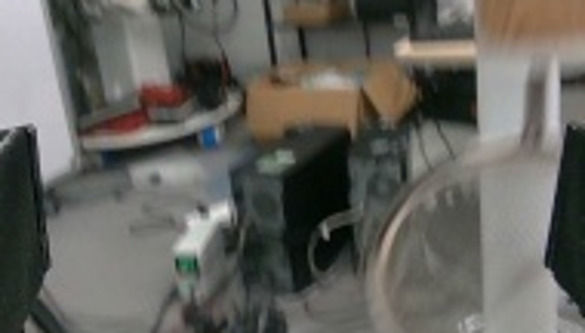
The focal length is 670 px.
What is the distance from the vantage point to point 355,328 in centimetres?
157.8

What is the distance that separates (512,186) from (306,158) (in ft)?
4.864

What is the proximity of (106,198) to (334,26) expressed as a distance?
3.984 feet

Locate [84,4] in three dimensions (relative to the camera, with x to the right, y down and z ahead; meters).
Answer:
(-0.840, -0.653, 2.609)

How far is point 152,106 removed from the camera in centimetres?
274.8

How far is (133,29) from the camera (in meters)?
2.792

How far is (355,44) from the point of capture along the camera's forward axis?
9.816ft

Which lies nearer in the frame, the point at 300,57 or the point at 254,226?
the point at 254,226

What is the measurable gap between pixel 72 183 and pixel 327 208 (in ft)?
4.273

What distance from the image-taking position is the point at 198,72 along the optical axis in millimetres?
2983

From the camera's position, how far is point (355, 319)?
5.284 ft

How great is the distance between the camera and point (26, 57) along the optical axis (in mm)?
2181

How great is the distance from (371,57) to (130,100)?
105.8 centimetres

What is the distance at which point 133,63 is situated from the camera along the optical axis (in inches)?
110.78

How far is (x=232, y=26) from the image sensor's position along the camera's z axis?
322.6 cm

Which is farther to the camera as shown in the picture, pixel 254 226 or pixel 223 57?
pixel 223 57

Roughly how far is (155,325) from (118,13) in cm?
153.6

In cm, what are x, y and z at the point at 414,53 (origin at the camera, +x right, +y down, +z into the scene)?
(24.5, -23.2, 139.5)

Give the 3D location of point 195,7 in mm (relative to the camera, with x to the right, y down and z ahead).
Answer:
(-441, -716, 2968)

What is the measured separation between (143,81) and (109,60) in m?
0.177

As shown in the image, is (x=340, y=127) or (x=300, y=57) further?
(x=300, y=57)
